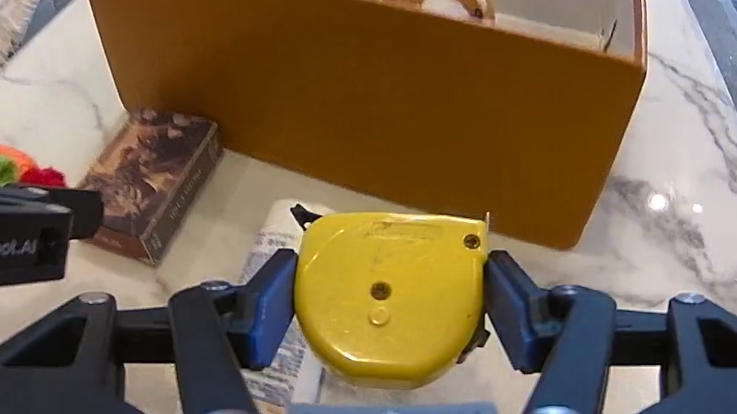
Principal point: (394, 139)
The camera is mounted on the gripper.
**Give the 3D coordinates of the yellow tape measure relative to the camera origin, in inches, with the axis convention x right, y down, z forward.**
0.0, 1.3, 4.5

